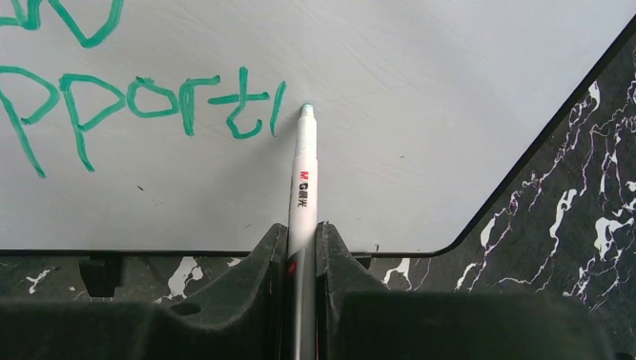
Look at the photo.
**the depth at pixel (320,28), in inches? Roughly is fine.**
Close to 6 in.

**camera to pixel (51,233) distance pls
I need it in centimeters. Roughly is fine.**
I'd say 22 cm.

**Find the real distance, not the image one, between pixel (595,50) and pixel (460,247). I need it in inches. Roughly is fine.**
Close to 8 in.

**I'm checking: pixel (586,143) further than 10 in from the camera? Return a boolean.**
true

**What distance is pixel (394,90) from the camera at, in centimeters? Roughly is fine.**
18 cm.

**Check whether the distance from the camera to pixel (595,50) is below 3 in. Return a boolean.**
false

